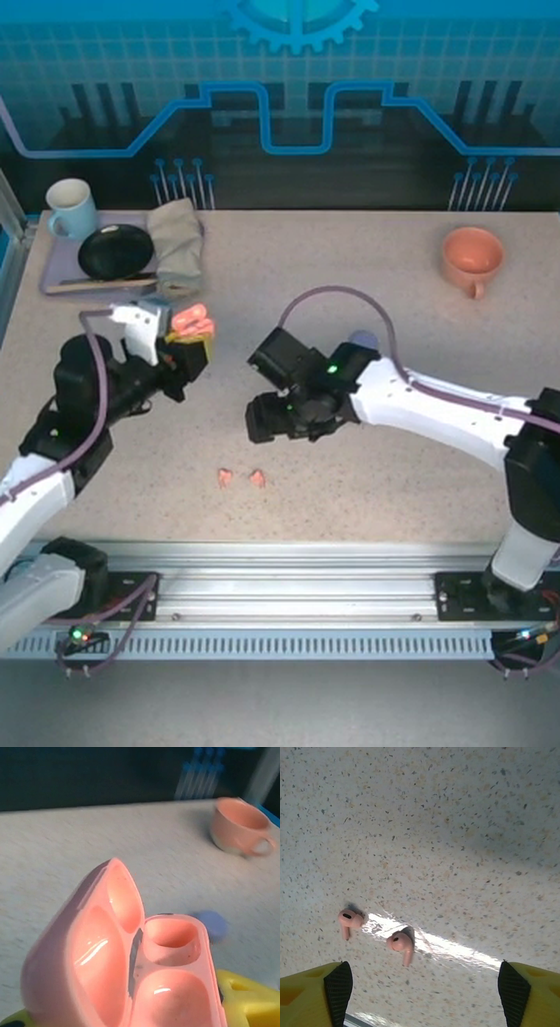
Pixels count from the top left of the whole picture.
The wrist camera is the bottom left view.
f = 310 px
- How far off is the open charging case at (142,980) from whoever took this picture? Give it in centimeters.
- ~7.4 centimeters
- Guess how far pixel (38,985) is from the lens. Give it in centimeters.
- ~5.4 centimeters
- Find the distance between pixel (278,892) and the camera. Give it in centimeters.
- ~56.4 centimeters
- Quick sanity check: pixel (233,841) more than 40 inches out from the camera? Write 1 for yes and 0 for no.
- 0
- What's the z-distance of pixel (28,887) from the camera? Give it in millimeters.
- ~439 millimeters
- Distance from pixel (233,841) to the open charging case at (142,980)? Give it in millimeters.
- ~556 millimeters
